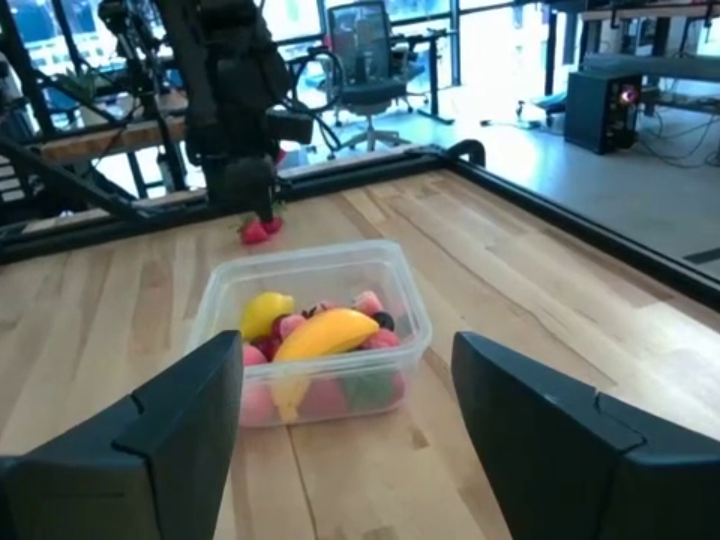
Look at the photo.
estimated 3D distance, pixel [599, 183] to the lemon at [266, 314] (feet): 8.8
greater camera distance (pixel [503, 215], pixel [464, 125]): pixel [464, 125]
pixel [501, 140] or the lemon at [266, 314] nearer camera: lemon at [266, 314]
measured depth of pixel [581, 50] (feet): 12.1
real distance pixel [581, 50] to pixel [501, 140] (feet): 2.8
farther-by pixel [18, 201] vs pixel [383, 252] (feet): 3.1
distance from camera to pixel [599, 183] (feet): 8.8
